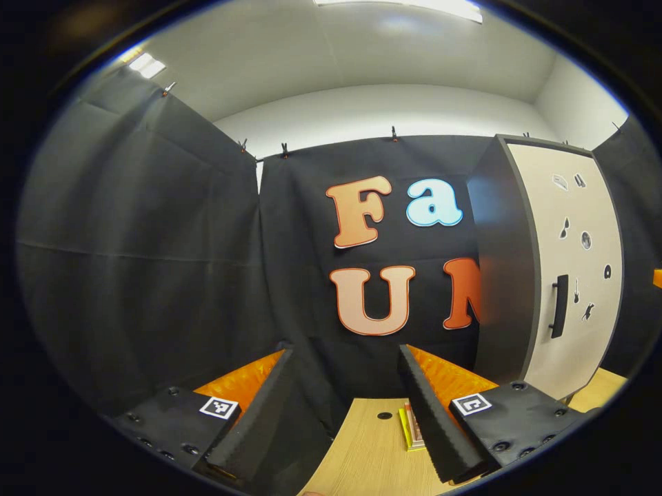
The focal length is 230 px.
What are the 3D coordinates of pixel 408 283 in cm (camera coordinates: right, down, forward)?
(26.1, 13.6, 70.2)

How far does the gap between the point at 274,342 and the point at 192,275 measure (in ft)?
1.500

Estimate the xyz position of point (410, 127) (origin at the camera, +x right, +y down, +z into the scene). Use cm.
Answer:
(45.8, -81.7, 106.1)

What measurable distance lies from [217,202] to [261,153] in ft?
1.976

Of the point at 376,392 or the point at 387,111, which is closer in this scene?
the point at 376,392

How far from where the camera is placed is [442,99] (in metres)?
1.080

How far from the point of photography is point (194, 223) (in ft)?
2.185

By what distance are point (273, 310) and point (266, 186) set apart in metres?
0.599

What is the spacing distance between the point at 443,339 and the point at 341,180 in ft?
2.585

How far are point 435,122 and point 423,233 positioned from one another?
36.62 inches

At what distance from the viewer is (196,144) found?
66.8 centimetres

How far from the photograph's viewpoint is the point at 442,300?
662 millimetres

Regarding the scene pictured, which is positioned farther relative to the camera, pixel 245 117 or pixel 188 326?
pixel 245 117

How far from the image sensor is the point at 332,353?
751mm

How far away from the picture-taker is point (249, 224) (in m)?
0.888

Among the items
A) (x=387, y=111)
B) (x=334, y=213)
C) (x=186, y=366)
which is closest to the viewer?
(x=186, y=366)

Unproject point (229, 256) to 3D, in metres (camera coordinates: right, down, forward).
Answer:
(-0.379, 0.035, 0.764)

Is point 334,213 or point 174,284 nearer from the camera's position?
point 174,284

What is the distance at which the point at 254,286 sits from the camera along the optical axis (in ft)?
2.732

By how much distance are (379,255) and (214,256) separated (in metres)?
0.584

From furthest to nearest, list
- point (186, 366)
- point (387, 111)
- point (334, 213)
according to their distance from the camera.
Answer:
point (387, 111) → point (334, 213) → point (186, 366)

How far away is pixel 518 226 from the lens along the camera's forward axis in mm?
301

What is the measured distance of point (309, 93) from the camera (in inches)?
51.55
